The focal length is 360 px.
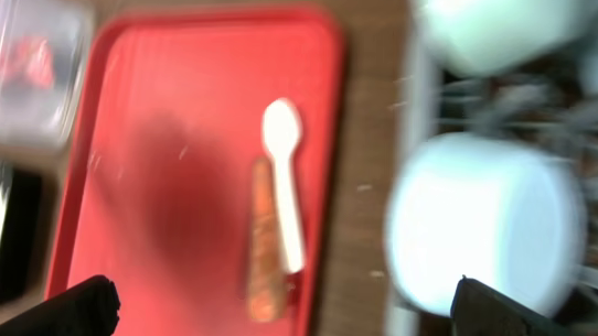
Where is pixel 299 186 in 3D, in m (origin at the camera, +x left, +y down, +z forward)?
(0.000, 0.018, 0.338)

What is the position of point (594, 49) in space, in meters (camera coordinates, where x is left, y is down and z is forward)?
(-0.211, -0.086, 0.263)

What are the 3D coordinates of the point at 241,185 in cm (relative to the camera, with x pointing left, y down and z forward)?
(5.8, 1.7, 35.4)

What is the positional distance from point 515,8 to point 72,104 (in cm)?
45.8

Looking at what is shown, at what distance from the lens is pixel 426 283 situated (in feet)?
0.66

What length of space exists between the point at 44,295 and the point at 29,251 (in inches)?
2.25

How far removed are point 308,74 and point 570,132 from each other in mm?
218

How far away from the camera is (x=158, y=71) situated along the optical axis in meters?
0.40

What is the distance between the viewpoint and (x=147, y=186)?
1.257 feet

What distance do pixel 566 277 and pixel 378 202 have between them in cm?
13.9

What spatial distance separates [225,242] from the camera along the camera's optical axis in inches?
13.84

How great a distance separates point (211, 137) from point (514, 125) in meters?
0.27

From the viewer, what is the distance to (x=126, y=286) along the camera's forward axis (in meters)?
0.38

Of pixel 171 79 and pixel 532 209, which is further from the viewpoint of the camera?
pixel 171 79

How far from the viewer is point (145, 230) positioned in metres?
0.38

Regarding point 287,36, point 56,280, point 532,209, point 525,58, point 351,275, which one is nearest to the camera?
point 532,209

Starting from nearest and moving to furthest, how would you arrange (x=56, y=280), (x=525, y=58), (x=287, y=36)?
(x=525, y=58) → (x=287, y=36) → (x=56, y=280)

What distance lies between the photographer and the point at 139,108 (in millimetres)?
398

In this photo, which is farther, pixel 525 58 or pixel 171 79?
pixel 171 79

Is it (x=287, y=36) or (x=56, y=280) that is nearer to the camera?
(x=287, y=36)

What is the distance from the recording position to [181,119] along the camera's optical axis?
38.1 cm

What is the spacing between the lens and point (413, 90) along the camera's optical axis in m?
0.23

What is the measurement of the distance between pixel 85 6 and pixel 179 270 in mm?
357
